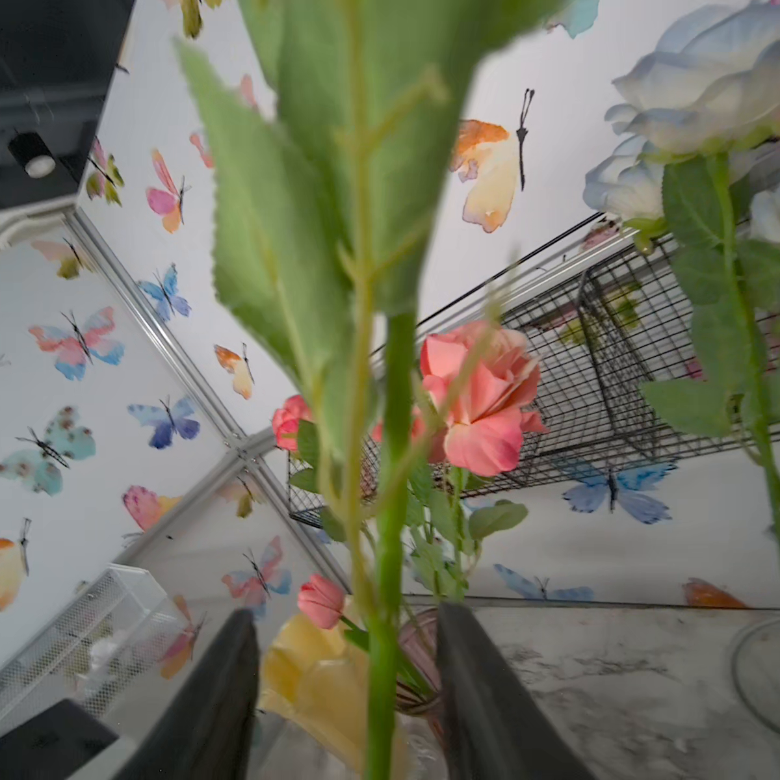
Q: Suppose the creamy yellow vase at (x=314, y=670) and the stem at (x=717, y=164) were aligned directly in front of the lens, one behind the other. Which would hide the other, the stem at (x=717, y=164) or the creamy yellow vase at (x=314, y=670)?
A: the stem
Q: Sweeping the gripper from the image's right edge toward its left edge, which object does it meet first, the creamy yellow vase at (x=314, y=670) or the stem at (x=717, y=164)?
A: the stem
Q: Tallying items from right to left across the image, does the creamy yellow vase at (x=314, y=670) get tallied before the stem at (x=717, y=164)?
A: no
